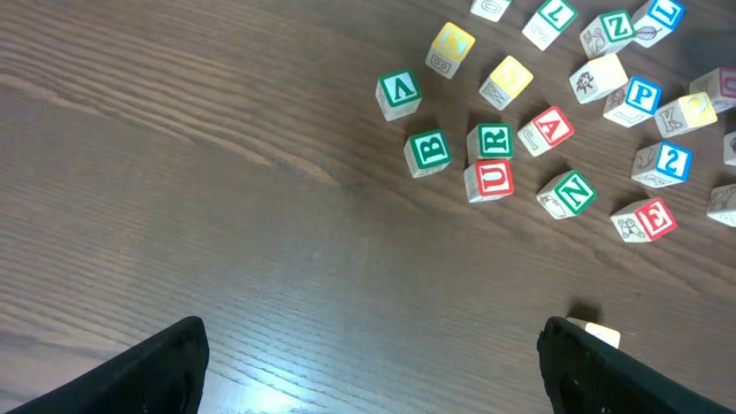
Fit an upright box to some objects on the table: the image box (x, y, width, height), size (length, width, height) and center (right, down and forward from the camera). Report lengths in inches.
- wooden alphabet block: [404, 130, 48, 48]; [1.3, 1.3, 1.2]; [2.0, -1.7, 12.8] in
- wooden alphabet block: [463, 160, 51, 42]; [1.4, 1.2, 1.2]; [4.0, -0.8, 12.8] in
- wooden alphabet block: [536, 170, 61, 50]; [1.4, 1.3, 1.2]; [6.8, -0.4, 12.9] in
- wooden alphabet block: [611, 198, 66, 45]; [1.3, 1.3, 1.2]; [9.6, 0.5, 13.0] in
- wooden alphabet block: [467, 123, 47, 41]; [1.3, 1.2, 1.2]; [4.2, -2.1, 13.0] in
- wooden alphabet block: [376, 70, 46, 51]; [1.3, 1.3, 1.2]; [1.0, -3.8, 13.1] in
- wooden alphabet block: [518, 106, 57, 50]; [1.3, 1.2, 1.2]; [6.3, -2.6, 13.2] in
- wooden alphabet block: [480, 55, 54, 55]; [1.3, 1.1, 1.2]; [4.9, -4.4, 13.4] in
- wooden alphabet block: [631, 141, 61, 46]; [1.3, 1.3, 1.2]; [10.5, -1.4, 13.4] in
- wooden alphabet block: [425, 22, 50, 57]; [1.3, 1.2, 1.2]; [2.9, -5.6, 13.5] in
- wooden alphabet block: [604, 76, 58, 52]; [1.4, 1.3, 1.2]; [9.7, -3.8, 13.7] in
- wooden alphabet block: [569, 54, 60, 51]; [1.3, 1.3, 1.2]; [8.5, -4.6, 13.7] in
- wooden alphabet block: [580, 10, 56, 49]; [1.3, 1.2, 1.2]; [9.1, -6.4, 14.0] in

